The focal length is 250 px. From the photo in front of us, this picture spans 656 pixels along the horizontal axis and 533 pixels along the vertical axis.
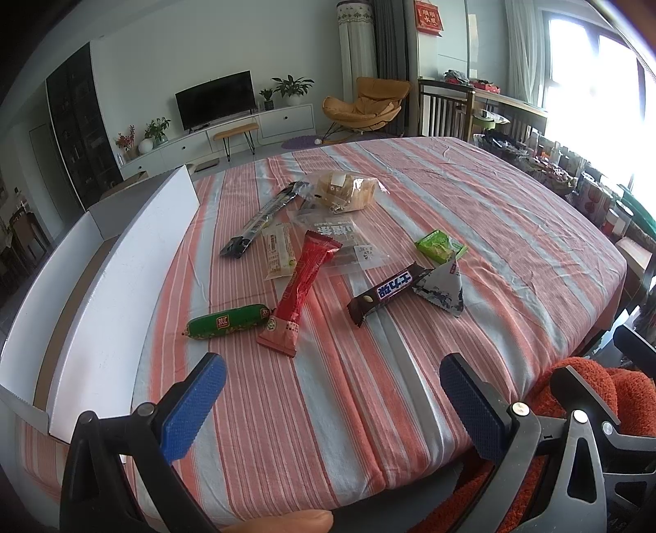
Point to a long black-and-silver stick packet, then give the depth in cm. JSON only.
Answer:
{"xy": [267, 217], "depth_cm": 38.6}

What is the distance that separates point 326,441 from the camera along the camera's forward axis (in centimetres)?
17.3

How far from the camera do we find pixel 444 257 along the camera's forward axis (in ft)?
0.972

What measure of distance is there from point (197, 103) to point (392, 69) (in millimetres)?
2254

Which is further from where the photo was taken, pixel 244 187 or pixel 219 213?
pixel 244 187

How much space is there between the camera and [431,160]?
0.564m

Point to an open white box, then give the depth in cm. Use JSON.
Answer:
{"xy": [123, 267], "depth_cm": 22.2}

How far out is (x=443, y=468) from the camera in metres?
0.164

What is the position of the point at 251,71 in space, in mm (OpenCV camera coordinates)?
(-913, -2424, 2055)

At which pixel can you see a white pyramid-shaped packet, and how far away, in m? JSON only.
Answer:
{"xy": [441, 289], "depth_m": 0.249}

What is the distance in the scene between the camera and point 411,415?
0.181m

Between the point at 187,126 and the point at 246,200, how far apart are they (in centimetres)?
286.1

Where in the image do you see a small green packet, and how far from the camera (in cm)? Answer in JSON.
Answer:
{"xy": [441, 246], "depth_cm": 31.0}

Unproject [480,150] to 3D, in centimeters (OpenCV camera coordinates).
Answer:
(50.6, -44.3, 66.1)

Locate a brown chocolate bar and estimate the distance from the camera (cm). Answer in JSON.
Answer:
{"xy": [390, 293], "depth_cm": 25.1}

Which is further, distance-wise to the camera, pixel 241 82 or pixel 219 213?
pixel 241 82

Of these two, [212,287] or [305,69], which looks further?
[305,69]

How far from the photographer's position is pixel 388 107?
1736 millimetres

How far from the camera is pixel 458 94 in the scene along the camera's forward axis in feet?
5.487

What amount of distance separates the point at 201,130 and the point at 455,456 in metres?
3.201

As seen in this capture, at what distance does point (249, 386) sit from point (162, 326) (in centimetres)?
15.2

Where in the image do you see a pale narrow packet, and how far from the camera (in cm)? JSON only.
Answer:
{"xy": [279, 252], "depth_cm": 31.3}

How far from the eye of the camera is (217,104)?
7.180 feet
